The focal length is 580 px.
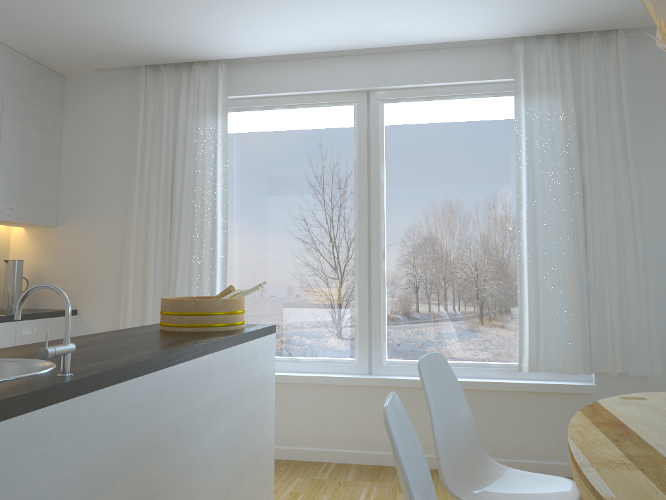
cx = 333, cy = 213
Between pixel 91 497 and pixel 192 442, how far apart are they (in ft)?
1.82

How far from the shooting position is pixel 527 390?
348cm

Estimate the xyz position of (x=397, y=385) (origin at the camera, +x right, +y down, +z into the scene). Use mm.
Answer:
(404, 1079, 3626)

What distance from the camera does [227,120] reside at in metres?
4.06

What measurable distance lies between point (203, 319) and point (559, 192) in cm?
230

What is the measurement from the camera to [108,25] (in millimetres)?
3499

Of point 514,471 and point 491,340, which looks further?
point 491,340

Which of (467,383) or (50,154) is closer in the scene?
(467,383)

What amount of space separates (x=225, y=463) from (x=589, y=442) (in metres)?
1.28

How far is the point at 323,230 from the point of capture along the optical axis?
3.97 meters

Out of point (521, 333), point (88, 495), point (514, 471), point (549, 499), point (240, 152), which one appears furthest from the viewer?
point (240, 152)

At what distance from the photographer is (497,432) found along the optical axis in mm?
3529

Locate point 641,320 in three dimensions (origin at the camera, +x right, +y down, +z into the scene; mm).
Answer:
(1812, 627, 3379)

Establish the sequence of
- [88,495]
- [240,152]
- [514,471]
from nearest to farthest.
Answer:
[88,495] < [514,471] < [240,152]

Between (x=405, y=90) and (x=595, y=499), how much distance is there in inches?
120

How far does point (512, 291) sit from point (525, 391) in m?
0.61

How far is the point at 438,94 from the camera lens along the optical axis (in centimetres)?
389

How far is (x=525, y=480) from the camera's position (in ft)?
6.73

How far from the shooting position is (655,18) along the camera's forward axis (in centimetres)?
152

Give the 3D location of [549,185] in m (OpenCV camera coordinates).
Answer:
(1.33, -0.17, 3.54)

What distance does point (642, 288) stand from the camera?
3.38m

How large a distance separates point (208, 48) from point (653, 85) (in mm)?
2855
